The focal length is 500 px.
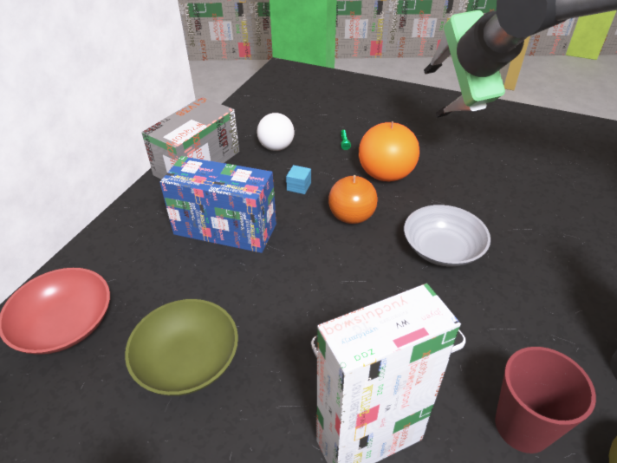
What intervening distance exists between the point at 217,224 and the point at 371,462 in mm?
315

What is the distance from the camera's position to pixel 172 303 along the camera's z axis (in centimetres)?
52.5

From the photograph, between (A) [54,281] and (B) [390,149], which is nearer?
(A) [54,281]

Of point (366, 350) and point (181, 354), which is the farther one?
point (181, 354)

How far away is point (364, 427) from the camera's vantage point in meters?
0.373

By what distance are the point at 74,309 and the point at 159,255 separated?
113 millimetres

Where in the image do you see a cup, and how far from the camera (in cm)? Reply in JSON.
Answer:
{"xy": [544, 394], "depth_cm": 45.2}

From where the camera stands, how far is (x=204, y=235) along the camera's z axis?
62.5cm

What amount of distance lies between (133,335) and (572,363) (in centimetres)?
40.0

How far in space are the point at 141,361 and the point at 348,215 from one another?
29.1 centimetres

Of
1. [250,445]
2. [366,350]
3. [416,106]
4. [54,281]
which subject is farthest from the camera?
[416,106]

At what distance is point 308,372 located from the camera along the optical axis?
49.9 centimetres

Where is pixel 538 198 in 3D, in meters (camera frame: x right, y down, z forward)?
(0.315, -0.046, 0.689)

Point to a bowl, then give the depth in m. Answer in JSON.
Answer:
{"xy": [54, 310], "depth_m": 0.551}

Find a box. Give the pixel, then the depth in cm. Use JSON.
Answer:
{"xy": [192, 135], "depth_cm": 67.3}

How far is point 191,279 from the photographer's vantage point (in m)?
0.587

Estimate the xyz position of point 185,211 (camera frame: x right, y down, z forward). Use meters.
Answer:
(-0.150, -0.024, 0.606)

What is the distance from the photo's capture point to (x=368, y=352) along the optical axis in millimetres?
314

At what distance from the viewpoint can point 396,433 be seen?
1.353 feet

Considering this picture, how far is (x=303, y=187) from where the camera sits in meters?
0.690
